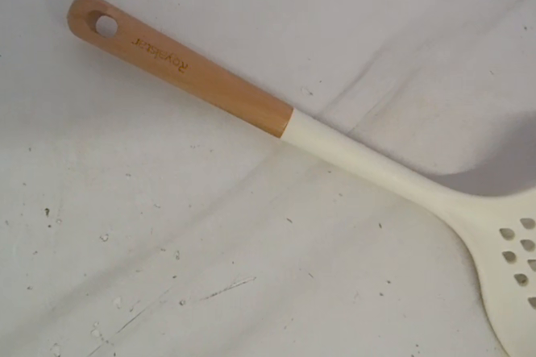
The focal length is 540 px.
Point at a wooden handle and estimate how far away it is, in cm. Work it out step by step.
Position in the image: (137, 44)
Edge pixels: (70, 8), (288, 121)
Size in the image = √((288 − 70)² + (121 − 8)²) = 246 px
Physical size ≈ 12.2 cm
Distance from the camera = focal length × physical size ÷ size in the image = 540 × 12.2 ÷ 246 = 26.8 cm
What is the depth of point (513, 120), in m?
0.33
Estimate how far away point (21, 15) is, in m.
0.29
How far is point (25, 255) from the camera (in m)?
0.26
